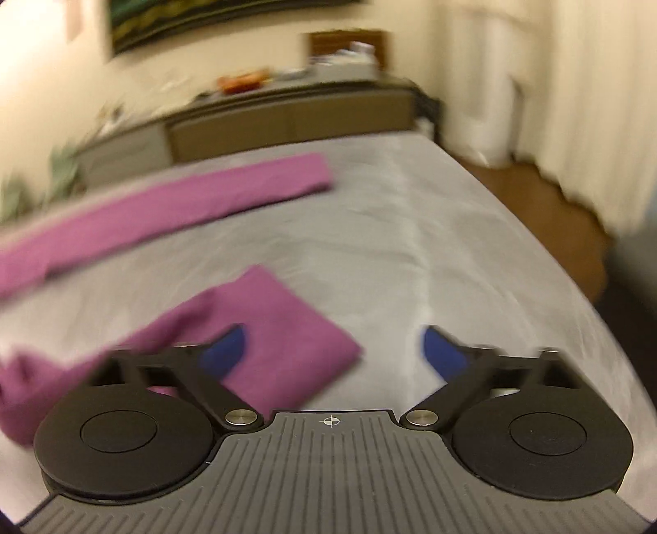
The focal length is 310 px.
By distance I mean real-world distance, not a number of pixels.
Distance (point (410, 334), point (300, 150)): 33.8 cm
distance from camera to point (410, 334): 19.4 cm
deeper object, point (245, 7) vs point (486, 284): Point (245, 7)
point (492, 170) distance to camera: 145.5 cm
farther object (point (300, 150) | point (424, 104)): Point (424, 104)
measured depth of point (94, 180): 119.8 cm
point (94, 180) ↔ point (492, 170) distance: 216.9 cm
